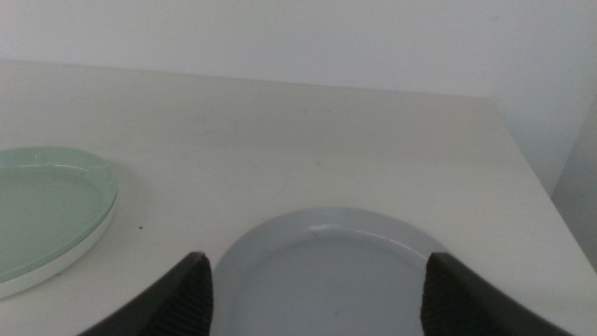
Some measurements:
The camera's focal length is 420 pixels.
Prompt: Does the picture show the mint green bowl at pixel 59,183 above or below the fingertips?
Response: above

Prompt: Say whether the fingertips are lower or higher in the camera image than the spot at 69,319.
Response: higher

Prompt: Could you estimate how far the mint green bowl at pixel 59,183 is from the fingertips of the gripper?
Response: 357 millimeters

